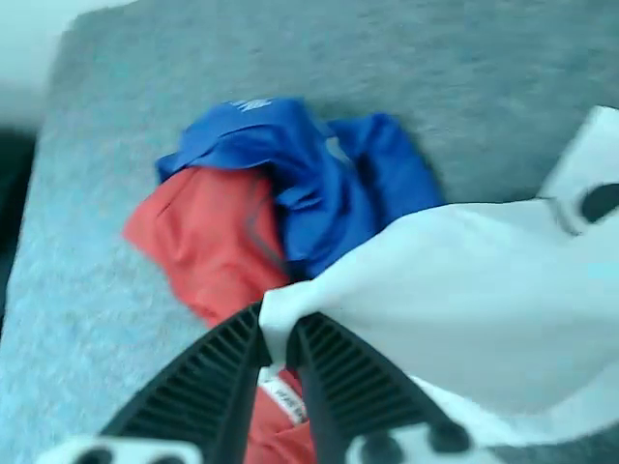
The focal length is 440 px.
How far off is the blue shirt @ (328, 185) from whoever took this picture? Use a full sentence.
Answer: Along the camera's viewing axis, the blue shirt @ (328, 185) is 26.0 centimetres out.
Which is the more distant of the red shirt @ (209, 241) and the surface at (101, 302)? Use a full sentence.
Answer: Of the red shirt @ (209, 241) and the surface at (101, 302), the one farther from the camera is the surface at (101, 302).
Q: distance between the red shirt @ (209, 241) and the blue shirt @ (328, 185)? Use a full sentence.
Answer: The Euclidean distance from the red shirt @ (209, 241) to the blue shirt @ (328, 185) measures 8.2 centimetres.
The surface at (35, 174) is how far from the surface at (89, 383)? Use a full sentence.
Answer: A straight line from the surface at (89, 383) to the surface at (35, 174) would be 24.8 centimetres long.
